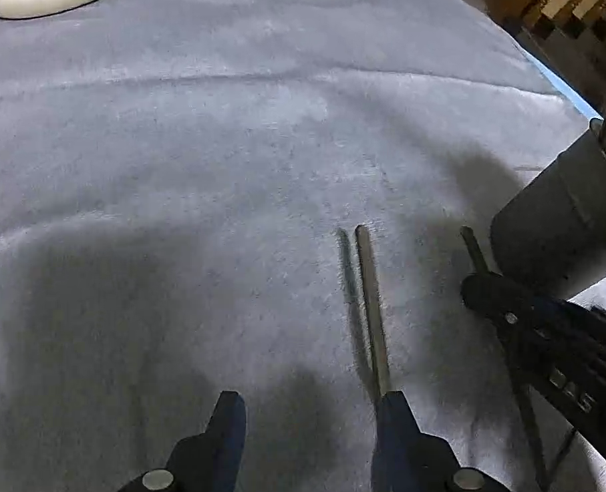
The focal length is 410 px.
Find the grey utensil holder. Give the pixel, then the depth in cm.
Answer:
(564, 221), 18.3 cm

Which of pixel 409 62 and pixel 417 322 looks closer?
pixel 417 322

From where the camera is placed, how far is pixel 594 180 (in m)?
0.163

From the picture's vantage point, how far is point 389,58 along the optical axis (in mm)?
319

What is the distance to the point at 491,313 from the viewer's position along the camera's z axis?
17.8cm

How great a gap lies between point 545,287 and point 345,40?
246mm

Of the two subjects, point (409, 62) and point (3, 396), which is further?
point (409, 62)

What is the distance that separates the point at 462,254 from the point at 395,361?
0.084 metres

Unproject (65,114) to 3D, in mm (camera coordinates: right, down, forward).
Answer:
(-131, -77, 193)

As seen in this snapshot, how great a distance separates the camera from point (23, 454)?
0.109 m

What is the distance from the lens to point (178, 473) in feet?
0.255

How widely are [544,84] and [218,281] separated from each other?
49.7 centimetres

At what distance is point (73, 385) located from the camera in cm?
13.0

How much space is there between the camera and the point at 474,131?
30.1cm

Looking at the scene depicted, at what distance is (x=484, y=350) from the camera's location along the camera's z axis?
0.193 m

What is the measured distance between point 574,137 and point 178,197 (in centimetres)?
42.8

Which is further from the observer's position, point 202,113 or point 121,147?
point 202,113

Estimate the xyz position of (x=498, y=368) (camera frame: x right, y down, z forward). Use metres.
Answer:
(0.102, 0.062, 0.189)
